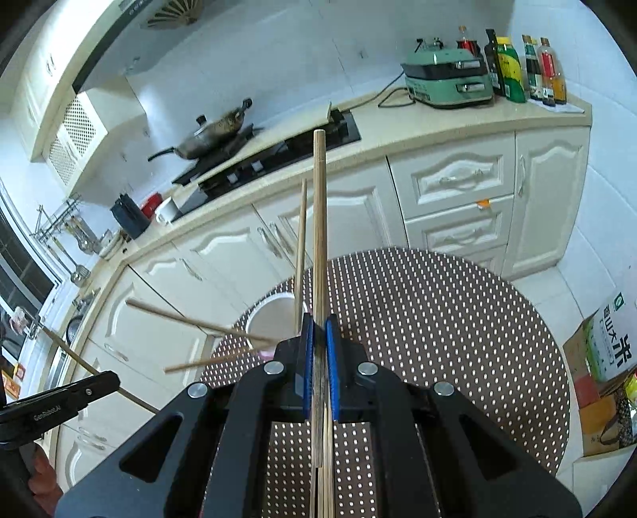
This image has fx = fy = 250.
Input: What's the camera depth reading for the spot at pixel x=518, y=261?
Output: About 77.0 centimetres.
Input: What depth would a depth sensor at the camera report for the spot at pixel x=306, y=352?
Output: About 8.4 centimetres.
Input: Of the spot at pixel x=294, y=109 and the spot at pixel x=446, y=181, which lies nearer to the camera?
Output: The spot at pixel x=446, y=181.
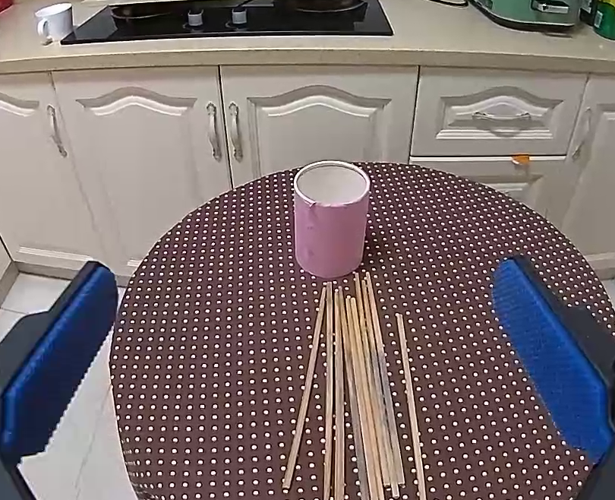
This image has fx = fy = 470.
Input: What's the camera depth reading for the spot at pixel x=20, y=134?
Output: About 98.0 centimetres.
Input: What depth would a depth sensor at the camera report for the spot at pixel x=21, y=135?
Output: About 98.3 centimetres.
Input: Of the spot at pixel x=89, y=23 and the spot at pixel x=192, y=298, which lies nearer to the camera?
Output: The spot at pixel x=192, y=298.
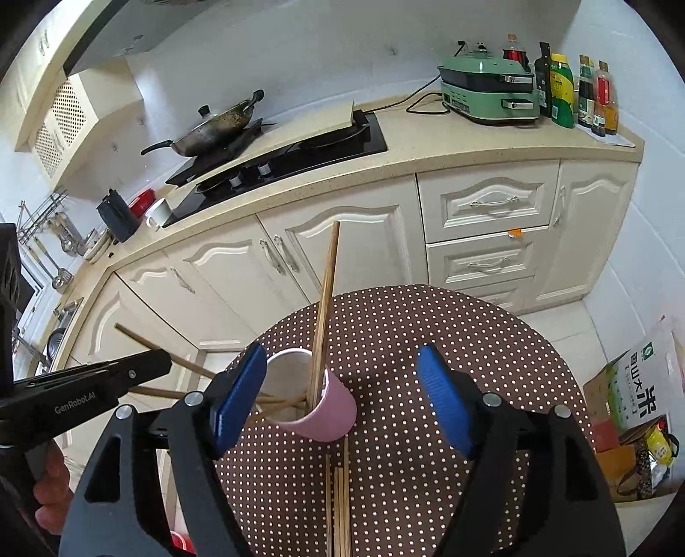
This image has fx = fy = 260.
Input: What's the camera depth reading for the spot at pixel x=523, y=349?
Output: About 26.9 centimetres.
Input: What depth would a depth sensor at the camera report for the spot at pixel x=447, y=217?
Output: About 60.8 centimetres.
Input: Of the spot at pixel x=319, y=364 and the spot at pixel x=510, y=352, which lies nearer to the camera?
Output: The spot at pixel x=319, y=364.
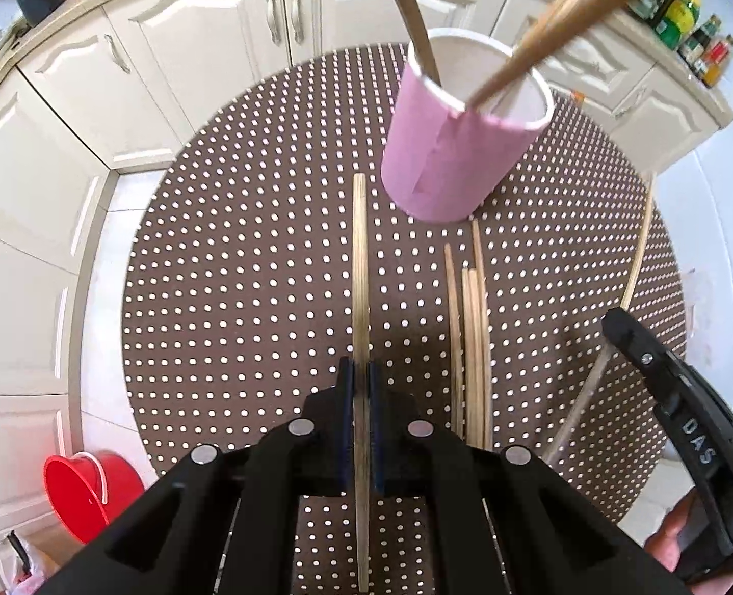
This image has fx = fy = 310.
Input: What's the camera depth reading for the spot at pixel x=526, y=269?
Output: About 21.1 centimetres.
Input: What depth would a depth sensor at the camera report for the spot at pixel x=356, y=160?
Output: About 21.8 centimetres.
Input: Of the spot at pixel x=315, y=465 and the spot at pixel x=485, y=280, which lies nearer to the camera?
Output: The spot at pixel x=315, y=465.
